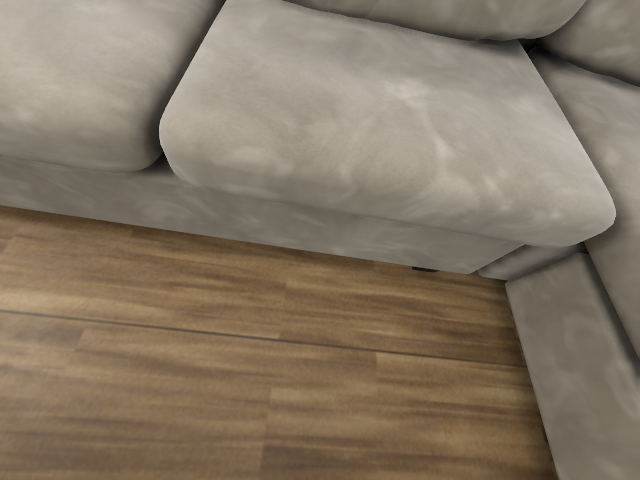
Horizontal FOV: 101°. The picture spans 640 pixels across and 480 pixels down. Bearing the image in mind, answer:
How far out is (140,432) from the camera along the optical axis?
1.969 feet

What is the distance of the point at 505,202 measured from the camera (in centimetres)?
48.6

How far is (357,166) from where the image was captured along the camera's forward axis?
0.45m

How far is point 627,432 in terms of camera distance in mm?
516

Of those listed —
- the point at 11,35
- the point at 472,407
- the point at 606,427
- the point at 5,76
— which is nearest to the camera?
the point at 5,76

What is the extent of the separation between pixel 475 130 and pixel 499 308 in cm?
67.8

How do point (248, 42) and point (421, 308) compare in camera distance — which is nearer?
point (248, 42)

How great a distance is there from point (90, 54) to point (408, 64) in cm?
62.1

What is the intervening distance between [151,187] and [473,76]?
31.15 inches

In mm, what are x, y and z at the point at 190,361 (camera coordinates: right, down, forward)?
(-335, 314, 682)

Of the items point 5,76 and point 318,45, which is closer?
point 5,76

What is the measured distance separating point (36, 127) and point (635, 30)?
4.337ft

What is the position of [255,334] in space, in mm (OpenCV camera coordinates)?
(-181, 265, 740)

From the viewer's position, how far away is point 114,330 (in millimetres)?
684

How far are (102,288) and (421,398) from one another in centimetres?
93.5

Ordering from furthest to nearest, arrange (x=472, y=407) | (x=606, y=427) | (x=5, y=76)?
(x=472, y=407), (x=606, y=427), (x=5, y=76)

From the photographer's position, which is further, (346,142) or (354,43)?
(354,43)

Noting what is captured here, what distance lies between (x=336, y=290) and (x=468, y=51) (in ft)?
2.48

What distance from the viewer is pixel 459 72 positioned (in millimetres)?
636

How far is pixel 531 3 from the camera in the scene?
2.078 ft

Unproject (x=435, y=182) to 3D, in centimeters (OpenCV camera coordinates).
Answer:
(20.5, -10.2, 46.8)

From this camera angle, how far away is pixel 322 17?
64.8 cm

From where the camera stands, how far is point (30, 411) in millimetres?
584
